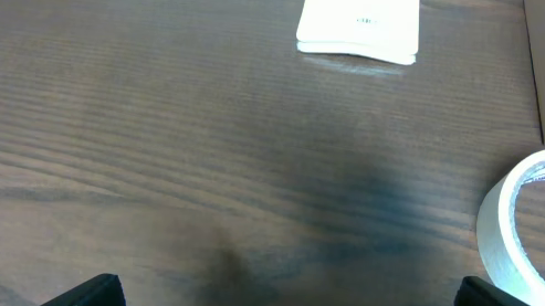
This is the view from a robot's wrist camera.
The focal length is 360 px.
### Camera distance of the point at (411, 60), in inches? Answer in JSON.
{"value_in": 9.1}

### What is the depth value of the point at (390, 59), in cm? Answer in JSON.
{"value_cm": 23.3}

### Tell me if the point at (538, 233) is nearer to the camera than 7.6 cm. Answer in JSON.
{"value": false}

